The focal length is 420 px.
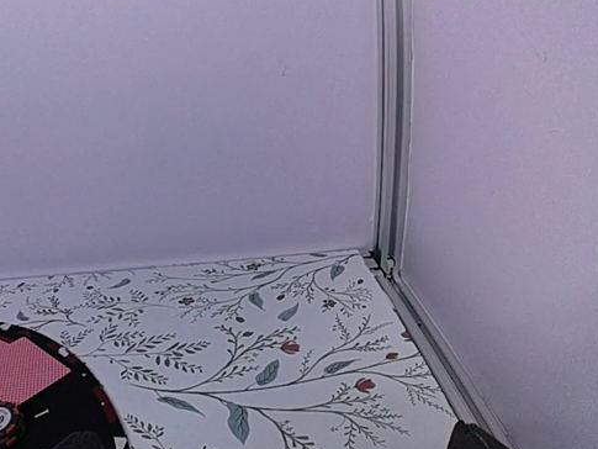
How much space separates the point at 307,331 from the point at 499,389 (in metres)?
0.174

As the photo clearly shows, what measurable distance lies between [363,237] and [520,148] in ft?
0.916

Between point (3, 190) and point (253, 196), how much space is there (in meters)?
0.309

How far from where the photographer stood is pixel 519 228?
0.279m

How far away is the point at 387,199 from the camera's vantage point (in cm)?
49.1

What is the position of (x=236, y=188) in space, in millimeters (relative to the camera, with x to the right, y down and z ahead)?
(-71, -42, 474)

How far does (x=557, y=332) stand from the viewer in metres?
0.237

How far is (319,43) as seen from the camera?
426 millimetres

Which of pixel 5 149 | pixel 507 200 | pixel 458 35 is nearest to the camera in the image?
pixel 507 200

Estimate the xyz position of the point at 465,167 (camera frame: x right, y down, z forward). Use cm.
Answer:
(14.6, -5.1, 34.9)

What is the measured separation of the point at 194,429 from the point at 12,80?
1.339 feet

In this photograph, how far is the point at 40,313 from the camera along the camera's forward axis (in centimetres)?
38.1

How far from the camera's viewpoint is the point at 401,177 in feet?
1.560

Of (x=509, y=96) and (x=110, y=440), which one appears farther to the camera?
(x=509, y=96)

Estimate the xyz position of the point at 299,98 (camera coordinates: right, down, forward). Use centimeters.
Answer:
(0.1, -13.8, 44.6)

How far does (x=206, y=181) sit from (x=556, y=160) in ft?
1.165

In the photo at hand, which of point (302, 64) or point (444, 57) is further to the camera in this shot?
point (302, 64)

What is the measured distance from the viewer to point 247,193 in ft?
1.570

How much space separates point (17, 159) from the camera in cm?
40.9

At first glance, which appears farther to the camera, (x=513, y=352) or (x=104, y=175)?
(x=104, y=175)

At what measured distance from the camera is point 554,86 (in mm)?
224

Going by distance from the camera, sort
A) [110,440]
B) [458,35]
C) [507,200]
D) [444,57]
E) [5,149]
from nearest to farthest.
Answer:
[110,440] < [507,200] < [458,35] < [444,57] < [5,149]

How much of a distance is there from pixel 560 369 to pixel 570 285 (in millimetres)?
57
